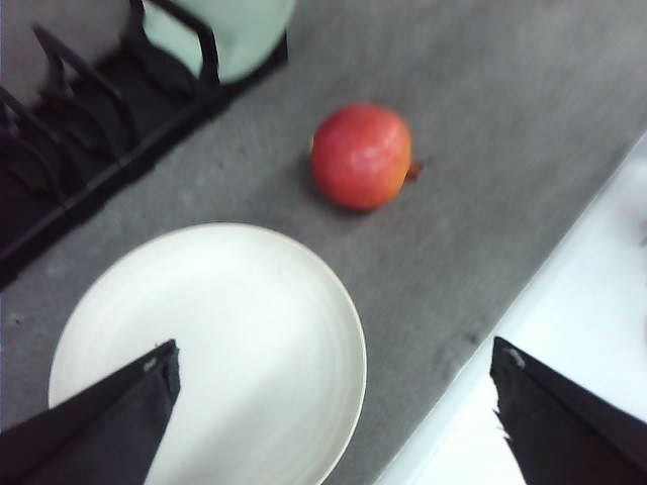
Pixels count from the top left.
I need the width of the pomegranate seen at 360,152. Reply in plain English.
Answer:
Around 0.083 meters across.
